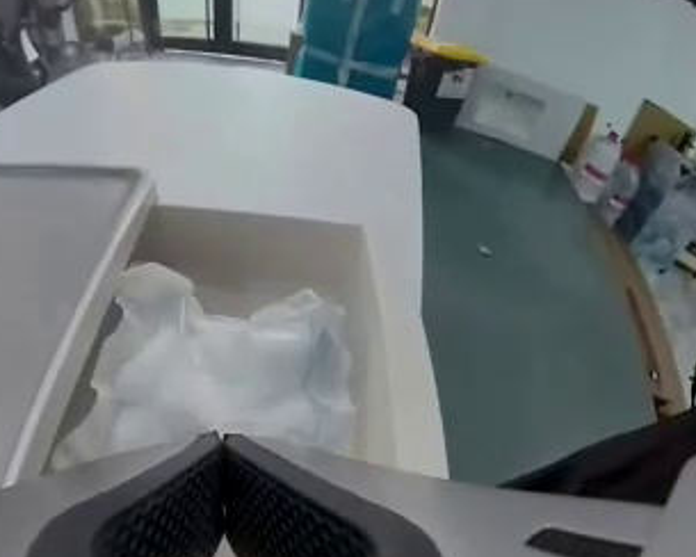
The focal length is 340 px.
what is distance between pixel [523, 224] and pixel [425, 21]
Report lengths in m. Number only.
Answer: 1.784
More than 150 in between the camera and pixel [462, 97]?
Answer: no
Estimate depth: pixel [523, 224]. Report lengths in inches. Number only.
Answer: 73.2
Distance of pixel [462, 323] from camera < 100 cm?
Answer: no
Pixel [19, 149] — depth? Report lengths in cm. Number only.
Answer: 26.6
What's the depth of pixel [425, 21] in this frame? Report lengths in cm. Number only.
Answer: 242.5
